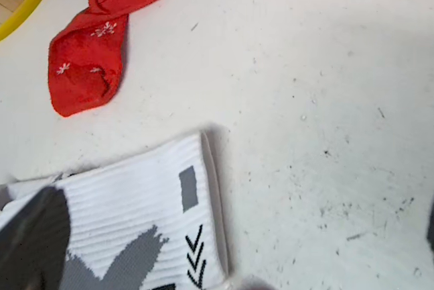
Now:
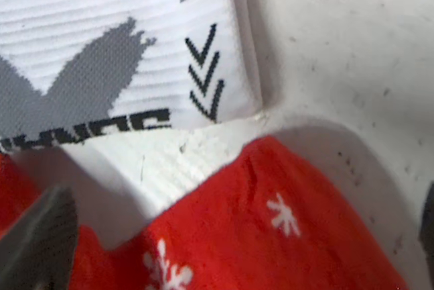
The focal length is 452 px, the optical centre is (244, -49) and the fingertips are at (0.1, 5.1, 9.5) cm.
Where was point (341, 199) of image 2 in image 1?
out of view
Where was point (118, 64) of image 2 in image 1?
[146, 256]
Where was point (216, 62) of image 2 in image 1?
[202, 248]
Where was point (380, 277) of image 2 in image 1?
out of view
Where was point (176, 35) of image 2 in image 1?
[180, 235]
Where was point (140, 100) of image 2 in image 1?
[158, 279]
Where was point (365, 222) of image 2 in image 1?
out of view
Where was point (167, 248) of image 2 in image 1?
out of view
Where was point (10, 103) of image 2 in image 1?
[79, 288]
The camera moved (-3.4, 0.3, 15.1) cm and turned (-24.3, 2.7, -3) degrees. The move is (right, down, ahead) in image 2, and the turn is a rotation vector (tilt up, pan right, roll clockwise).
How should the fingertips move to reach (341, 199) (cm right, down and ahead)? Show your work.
Same point in image 1: out of view, so can't triangulate
Estimated depth ~ 12.4 cm
Right of the camera ~ 2.7 cm
Down from the camera ~ 6.4 cm
From the fingertips = (right, down, depth) - fingertips = (2.7, 6.4, 12.4) - (0.1, 5.1, 9.5) = (2.6, 1.3, 2.9) cm
Would the fingertips close on that exact spot? no
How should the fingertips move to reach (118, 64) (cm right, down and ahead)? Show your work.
Same point in image 1: (146, 256)
Lens distortion: small, but non-square pixels can throw off triangulation
Estimated depth ~ 16.0 cm
Right of the camera ~ -4.5 cm
Down from the camera ~ 3.7 cm
From the fingertips = (right, down, depth) - fingertips = (-4.5, 3.7, 16.0) - (0.1, 5.1, 9.5) = (-4.6, -1.4, 6.5) cm
Would the fingertips close on that exact spot? no
